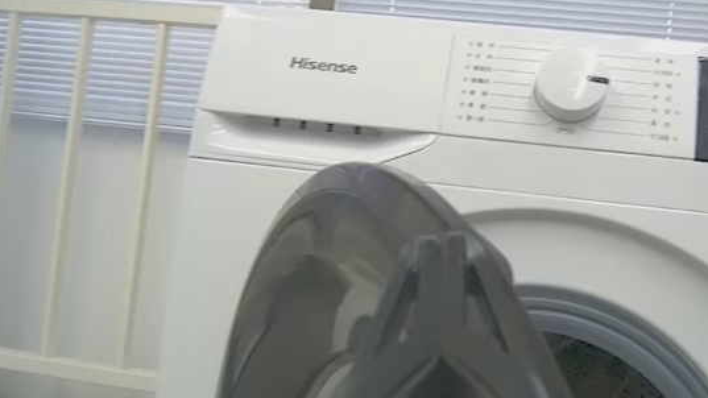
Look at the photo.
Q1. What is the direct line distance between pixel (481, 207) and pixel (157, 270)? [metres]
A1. 1.071 m.

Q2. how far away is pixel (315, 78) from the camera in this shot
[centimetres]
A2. 51.9 cm.

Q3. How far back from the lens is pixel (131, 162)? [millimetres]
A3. 1471 mm.

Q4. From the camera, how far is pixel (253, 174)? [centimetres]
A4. 53.0 cm.

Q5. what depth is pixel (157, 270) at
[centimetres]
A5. 141.8 cm.

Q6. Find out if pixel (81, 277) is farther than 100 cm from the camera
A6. Yes.

